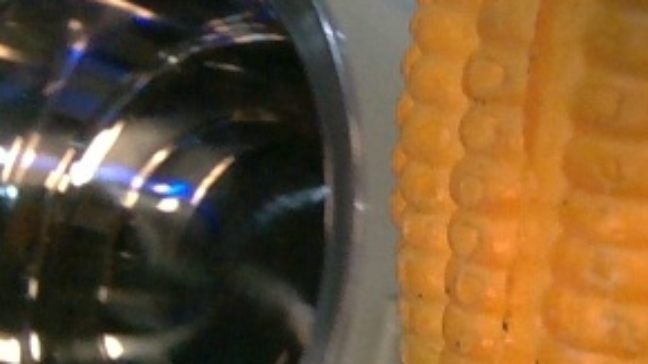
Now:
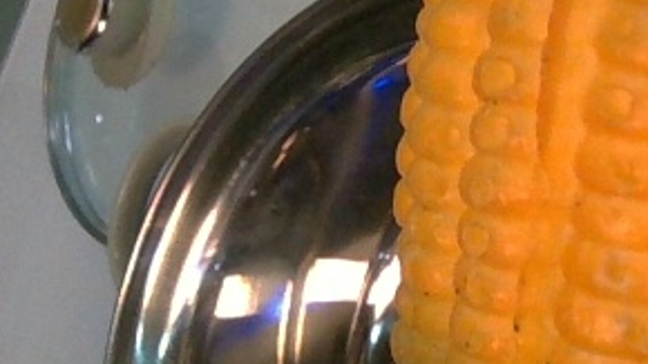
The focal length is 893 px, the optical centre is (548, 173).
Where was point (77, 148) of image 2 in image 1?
out of view
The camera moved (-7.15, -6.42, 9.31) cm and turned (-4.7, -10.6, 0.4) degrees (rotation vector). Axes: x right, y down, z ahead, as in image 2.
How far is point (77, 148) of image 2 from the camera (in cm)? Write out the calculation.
Match in image 1: out of view, so can't triangulate
Estimated depth ≈ 47.8 cm
